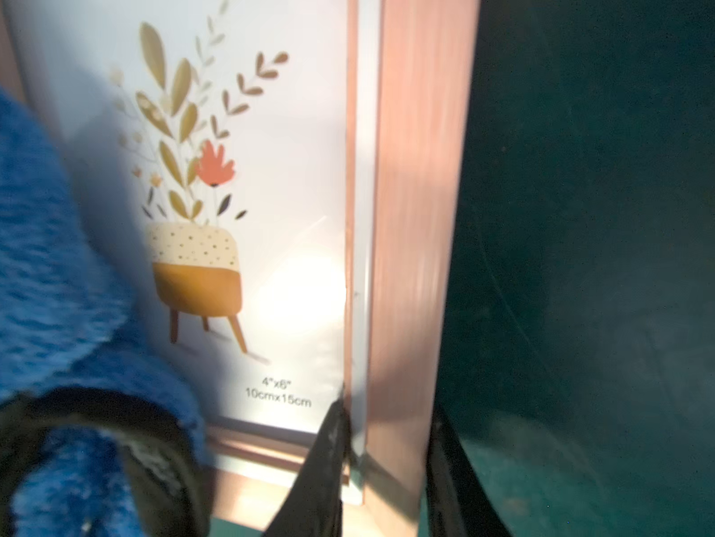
Question: depth from camera for the point at (403, 75)
Answer: 0.057 metres.

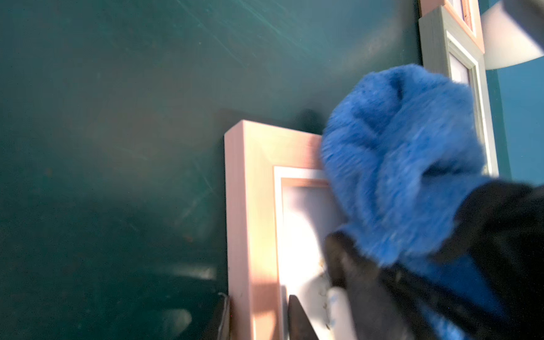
Question: depth from camera for the point at (41, 210)
Answer: 0.064 metres.

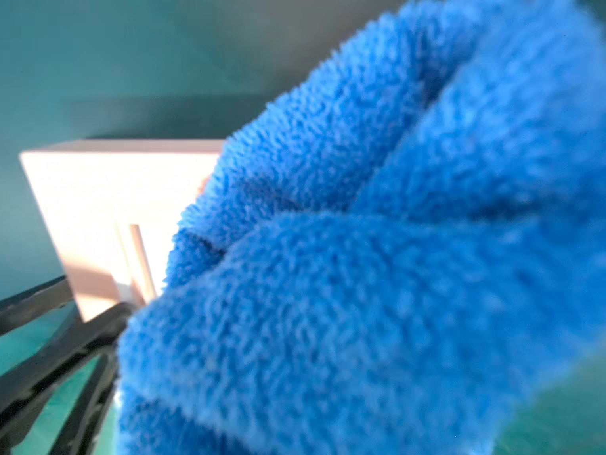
Question: depth from camera for the point at (109, 219)
Answer: 0.089 metres.

